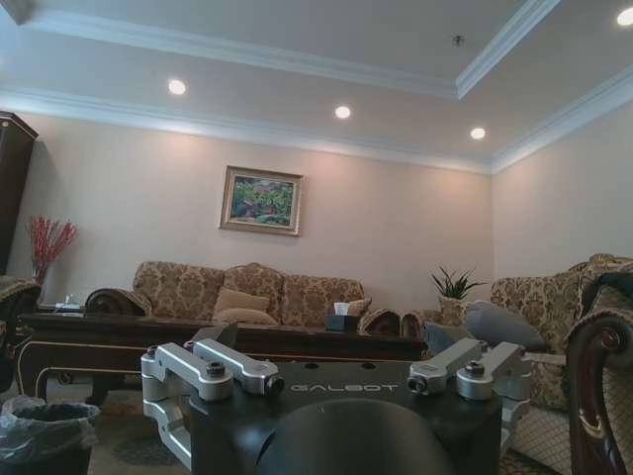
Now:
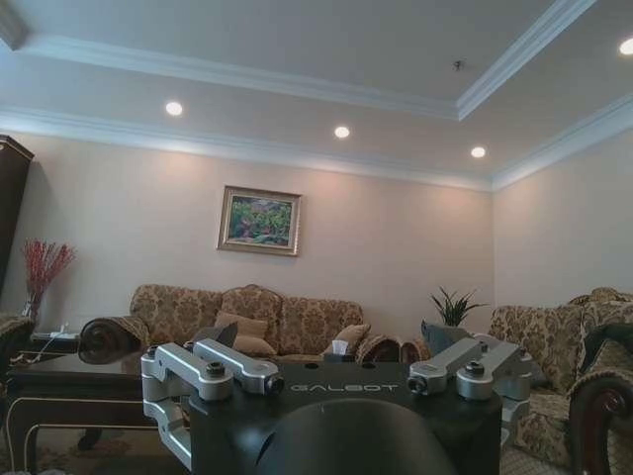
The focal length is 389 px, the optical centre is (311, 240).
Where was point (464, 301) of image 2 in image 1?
[464, 280]
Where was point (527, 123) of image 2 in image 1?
[526, 101]
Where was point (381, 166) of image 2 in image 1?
[381, 148]
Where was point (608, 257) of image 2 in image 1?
[606, 231]
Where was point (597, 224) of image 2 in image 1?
[596, 199]
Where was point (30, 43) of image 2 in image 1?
[35, 17]
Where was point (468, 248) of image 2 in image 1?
[468, 230]
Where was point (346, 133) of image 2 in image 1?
[347, 113]
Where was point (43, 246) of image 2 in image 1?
[47, 223]
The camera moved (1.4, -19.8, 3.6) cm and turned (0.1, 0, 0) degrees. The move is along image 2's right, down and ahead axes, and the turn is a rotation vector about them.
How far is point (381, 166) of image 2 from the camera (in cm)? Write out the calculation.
Same point in image 1: (381, 148)
Lens distortion: small
With the camera's turn undone = (381, 148) rotated by (-0.1, 0, 0) degrees = (381, 149)
Shift in y = 149 - 166 = -17 px
Pixels from centre = 149 - 240 = -91 px
Depth = (focal length * move down - pixels from centre * move ahead) / shift = (389 * (-19.8) - (-91) * 3.6) / (-17) = (-7702.2 - (-327.6)) / (-17) = -7374.6 / (-17) = 433.8 cm
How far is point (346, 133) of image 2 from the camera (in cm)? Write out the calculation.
Same point in image 1: (347, 113)
Lens distortion: small
With the camera's turn undone = (347, 113) rotated by (-0.1, 0, 0) degrees = (347, 114)
Shift in y = 114 - 133 = -19 px
Pixels from centre = 114 - 240 = -126 px
Depth = (focal length * move down - pixels from centre * move ahead) / shift = (389 * (-19.8) - (-126) * 3.6) / (-19) = (-7702.2 - (-453.6)) / (-19) = -7248.6 / (-19) = 381.5 cm
